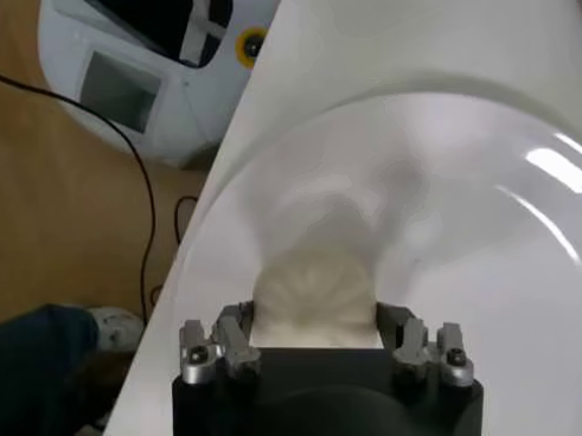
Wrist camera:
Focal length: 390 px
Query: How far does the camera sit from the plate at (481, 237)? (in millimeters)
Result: 255 millimeters
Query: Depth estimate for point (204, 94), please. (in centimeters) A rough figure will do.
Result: 81 centimeters
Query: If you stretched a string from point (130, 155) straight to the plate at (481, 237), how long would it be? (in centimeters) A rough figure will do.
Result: 103 centimeters
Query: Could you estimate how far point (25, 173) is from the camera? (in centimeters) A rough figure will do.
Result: 113 centimeters
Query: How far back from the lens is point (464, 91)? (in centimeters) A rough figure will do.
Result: 27 centimeters
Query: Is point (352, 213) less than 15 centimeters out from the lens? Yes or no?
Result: no
